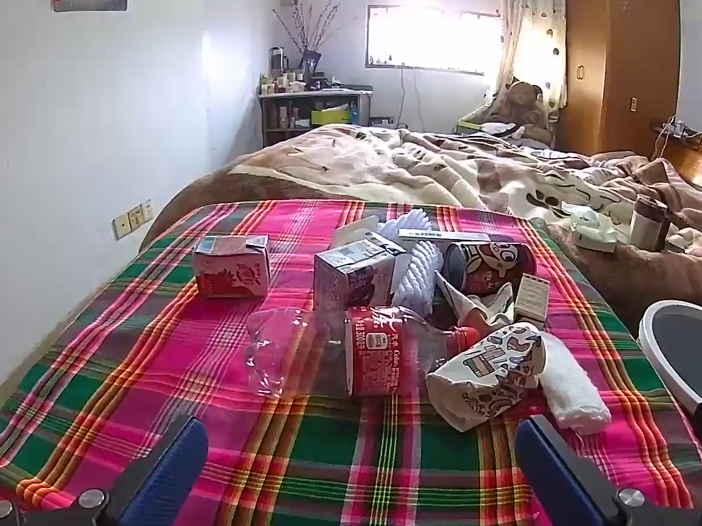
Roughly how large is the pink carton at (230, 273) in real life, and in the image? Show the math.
True size: about 5.9 cm
Endpoints: (230, 236), (231, 298)
Apparent size = sqrt((231 - 230)^2 + (298 - 236)^2) = 62 px
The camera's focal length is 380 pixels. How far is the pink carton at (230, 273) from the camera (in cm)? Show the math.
Depth = focal length * true size / apparent size = 380 * 5.9 / 62 = 36.2 cm
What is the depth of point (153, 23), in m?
1.037
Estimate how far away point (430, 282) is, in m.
0.325
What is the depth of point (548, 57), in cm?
195.7
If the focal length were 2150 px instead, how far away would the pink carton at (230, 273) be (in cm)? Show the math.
Depth = focal length * true size / apparent size = 2150 * 5.9 / 62 = 204.6 cm
